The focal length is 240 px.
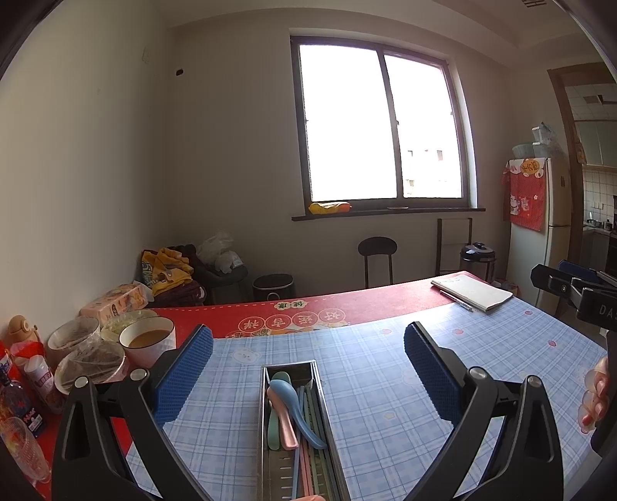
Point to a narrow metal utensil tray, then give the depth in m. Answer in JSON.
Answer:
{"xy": [321, 397], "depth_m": 0.301}

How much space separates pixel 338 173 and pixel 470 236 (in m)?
1.159

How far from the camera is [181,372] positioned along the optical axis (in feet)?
0.244

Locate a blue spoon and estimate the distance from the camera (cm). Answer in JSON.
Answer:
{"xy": [295, 409], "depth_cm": 29.3}

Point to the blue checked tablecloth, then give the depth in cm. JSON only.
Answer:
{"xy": [367, 370], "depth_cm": 39.7}

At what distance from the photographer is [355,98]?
1.390m

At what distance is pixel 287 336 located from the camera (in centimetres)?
54.1

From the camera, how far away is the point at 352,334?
20.65 inches

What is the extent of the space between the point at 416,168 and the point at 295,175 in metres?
0.936

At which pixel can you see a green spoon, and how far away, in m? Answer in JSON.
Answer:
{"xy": [274, 424], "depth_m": 0.272}

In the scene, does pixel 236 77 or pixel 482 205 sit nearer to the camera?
pixel 236 77

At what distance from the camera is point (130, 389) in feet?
0.173

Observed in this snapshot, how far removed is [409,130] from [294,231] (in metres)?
1.172

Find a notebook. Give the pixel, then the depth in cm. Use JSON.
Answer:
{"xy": [471, 294], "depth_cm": 59.1}

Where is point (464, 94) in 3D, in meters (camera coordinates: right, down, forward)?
(1.306, -1.336, 1.290)

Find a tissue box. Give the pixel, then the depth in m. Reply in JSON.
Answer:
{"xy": [116, 304], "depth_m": 0.571}

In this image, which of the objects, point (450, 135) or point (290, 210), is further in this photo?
point (450, 135)

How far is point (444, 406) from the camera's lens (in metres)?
0.061

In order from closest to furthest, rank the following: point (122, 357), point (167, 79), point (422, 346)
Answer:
point (422, 346), point (122, 357), point (167, 79)

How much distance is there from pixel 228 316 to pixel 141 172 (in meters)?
0.912

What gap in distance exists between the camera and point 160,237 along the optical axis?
1.150m

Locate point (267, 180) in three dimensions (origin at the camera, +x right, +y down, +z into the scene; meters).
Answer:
(-0.229, -0.446, 1.345)

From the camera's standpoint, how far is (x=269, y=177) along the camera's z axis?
1.342 meters
